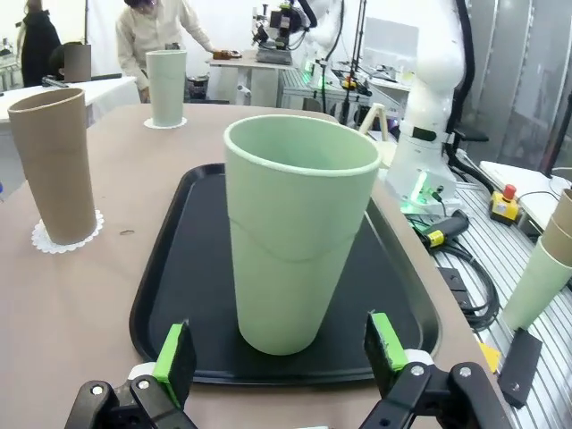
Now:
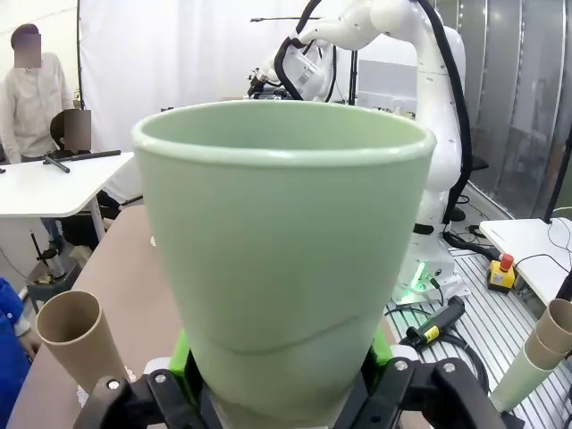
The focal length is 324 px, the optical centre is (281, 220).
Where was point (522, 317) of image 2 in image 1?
[526, 248]
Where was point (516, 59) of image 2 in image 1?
[523, 42]
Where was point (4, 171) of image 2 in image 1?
[2, 94]
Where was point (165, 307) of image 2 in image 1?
[149, 161]
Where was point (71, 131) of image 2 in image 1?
[71, 63]
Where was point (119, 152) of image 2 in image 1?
[120, 75]
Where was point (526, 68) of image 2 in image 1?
[533, 51]
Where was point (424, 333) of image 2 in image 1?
[428, 235]
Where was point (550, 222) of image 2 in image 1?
[550, 177]
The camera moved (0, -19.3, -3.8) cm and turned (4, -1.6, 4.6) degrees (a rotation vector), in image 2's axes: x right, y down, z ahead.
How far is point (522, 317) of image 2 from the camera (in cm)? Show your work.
In image 1: (526, 248)
Lens distortion: too large to triangulate
Estimated depth ≈ 67.2 cm
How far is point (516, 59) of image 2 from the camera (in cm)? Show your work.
In image 1: (523, 42)
Lens distortion: too large to triangulate
Estimated depth ≈ 211.8 cm
